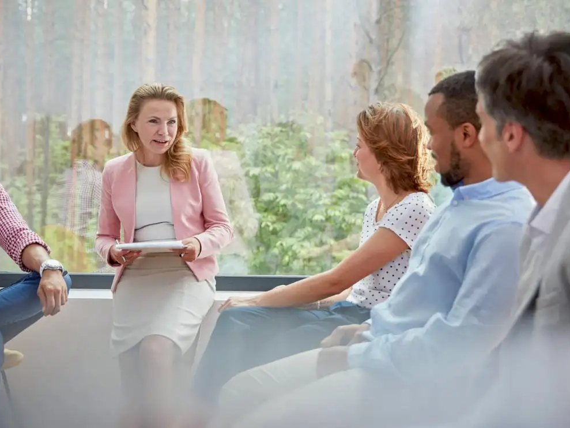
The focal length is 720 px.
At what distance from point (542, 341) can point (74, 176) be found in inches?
87.3

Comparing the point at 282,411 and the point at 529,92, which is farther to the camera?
the point at 282,411

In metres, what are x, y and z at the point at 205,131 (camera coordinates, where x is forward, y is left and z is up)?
(2.83, 0.31, 0.33)

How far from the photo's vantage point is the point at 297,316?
1.97 m

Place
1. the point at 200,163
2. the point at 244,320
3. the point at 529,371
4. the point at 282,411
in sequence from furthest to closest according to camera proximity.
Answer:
the point at 200,163, the point at 244,320, the point at 282,411, the point at 529,371

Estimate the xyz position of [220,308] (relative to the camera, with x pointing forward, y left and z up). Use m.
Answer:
(2.06, 0.19, -0.27)

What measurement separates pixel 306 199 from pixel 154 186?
26.6 inches

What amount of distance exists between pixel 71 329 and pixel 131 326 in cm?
43

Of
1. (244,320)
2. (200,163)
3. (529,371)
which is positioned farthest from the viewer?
(200,163)

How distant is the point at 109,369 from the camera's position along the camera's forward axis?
8.55 feet

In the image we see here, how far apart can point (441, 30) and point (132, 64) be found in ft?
3.98

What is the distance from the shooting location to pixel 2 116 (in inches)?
112

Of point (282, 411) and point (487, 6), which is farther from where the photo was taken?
point (487, 6)

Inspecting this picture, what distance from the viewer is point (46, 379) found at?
2.60 m

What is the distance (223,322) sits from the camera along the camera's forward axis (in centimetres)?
202

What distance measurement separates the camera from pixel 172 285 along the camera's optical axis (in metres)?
2.33

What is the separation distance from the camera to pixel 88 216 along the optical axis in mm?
2864

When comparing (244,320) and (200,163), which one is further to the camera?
(200,163)

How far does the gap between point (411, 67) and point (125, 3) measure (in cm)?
114

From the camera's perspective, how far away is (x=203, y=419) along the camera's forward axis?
80.4 inches

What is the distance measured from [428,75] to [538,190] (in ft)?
5.72

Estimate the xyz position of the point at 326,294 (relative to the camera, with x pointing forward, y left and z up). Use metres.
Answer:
(1.91, -0.11, -0.21)

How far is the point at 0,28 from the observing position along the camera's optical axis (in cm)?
282
